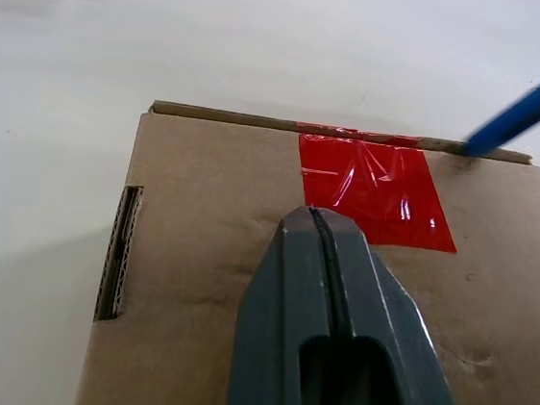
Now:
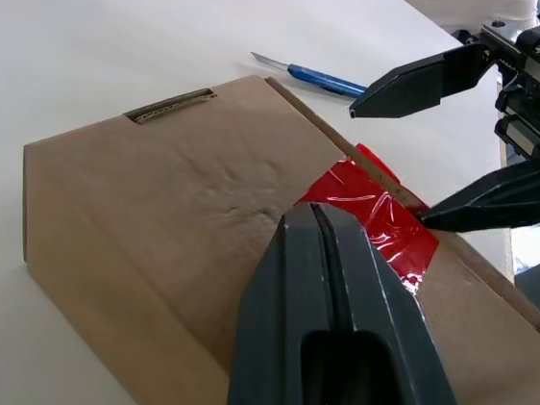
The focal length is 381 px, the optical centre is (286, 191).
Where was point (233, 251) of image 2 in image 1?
moved
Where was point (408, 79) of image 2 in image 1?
moved
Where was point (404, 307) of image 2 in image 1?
on the gripper
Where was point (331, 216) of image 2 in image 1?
on the gripper
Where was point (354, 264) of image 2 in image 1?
on the gripper
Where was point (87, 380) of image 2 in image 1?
out of view
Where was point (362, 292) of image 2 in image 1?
on the gripper
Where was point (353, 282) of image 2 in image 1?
on the gripper
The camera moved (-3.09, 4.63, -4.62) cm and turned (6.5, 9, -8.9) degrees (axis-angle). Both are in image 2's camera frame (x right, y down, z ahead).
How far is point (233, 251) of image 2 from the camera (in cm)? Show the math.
Match in image 1: it moved, so can't triangulate
Estimated depth ≈ 9.4 cm
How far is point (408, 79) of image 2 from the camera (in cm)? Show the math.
Match in image 1: it moved, so can't triangulate
Estimated depth ≈ 17.7 cm
